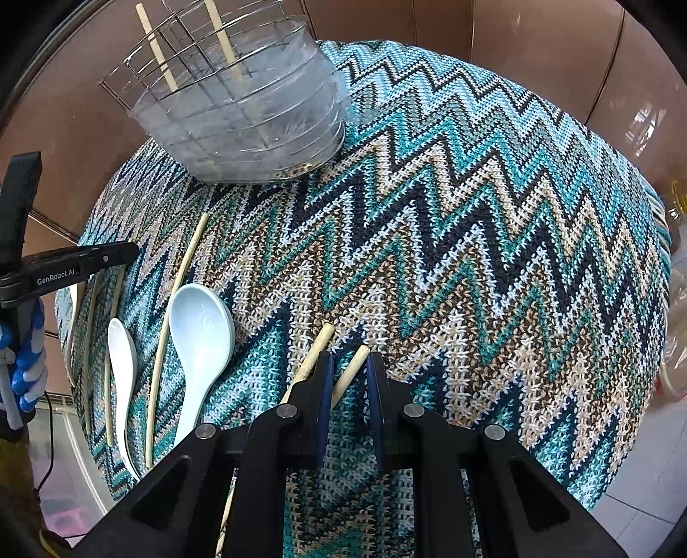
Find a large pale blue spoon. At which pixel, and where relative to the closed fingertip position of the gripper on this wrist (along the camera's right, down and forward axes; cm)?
(202, 331), offset (-8.0, -1.6, -0.4)

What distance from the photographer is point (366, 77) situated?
0.20 meters

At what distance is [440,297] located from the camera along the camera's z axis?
0.403 feet

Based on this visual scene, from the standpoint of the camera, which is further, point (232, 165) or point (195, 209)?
point (195, 209)

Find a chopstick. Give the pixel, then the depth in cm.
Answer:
(357,359), 12.1 cm

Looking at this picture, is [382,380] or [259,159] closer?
[382,380]

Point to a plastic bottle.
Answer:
[674,309]

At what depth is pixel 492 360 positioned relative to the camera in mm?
109

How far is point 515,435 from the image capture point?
0.308 ft

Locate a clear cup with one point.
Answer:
(258, 116)

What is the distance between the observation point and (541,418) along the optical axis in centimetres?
9.3

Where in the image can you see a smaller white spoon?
[123,356]

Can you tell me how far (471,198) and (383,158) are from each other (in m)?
0.06

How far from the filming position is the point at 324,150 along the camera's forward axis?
5.77 inches

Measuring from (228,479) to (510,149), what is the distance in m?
0.23

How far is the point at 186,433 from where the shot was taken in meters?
0.12

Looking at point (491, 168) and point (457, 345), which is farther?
point (491, 168)

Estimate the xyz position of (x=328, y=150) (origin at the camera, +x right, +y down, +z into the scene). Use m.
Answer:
(-0.013, -0.088, 0.148)

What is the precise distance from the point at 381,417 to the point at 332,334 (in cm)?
5.9

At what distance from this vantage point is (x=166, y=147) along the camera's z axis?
0.14 m

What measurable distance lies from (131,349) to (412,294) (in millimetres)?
187

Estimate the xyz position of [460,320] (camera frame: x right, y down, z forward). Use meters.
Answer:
(0.052, 0.013, 0.118)
